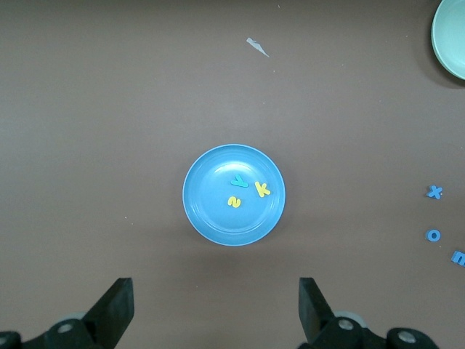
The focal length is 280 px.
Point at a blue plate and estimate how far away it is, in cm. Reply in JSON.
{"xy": [233, 190], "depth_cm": 55.8}
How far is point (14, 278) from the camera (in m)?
0.57
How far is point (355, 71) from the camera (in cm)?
55.1
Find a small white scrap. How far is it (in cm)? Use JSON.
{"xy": [256, 45], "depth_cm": 54.8}
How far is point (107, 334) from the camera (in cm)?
12.0
